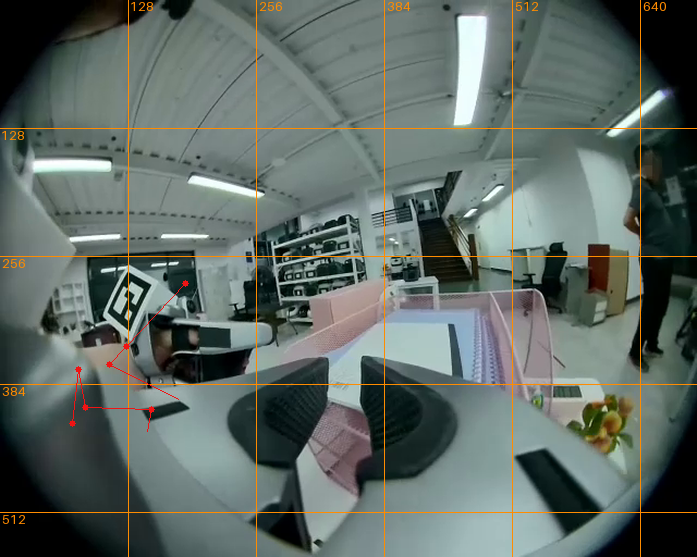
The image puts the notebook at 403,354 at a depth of 0.2 m.
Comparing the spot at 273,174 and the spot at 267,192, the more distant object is the spot at 267,192.
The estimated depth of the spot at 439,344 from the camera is 0.2 m.
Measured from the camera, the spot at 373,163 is 2.4 m away.
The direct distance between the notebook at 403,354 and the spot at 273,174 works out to 3.2 m.
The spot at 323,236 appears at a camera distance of 3.3 m.
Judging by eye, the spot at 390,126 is 1.7 m from the camera.
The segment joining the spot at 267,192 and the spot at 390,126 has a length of 2.5 m.
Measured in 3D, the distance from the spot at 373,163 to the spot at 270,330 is 3.0 m.
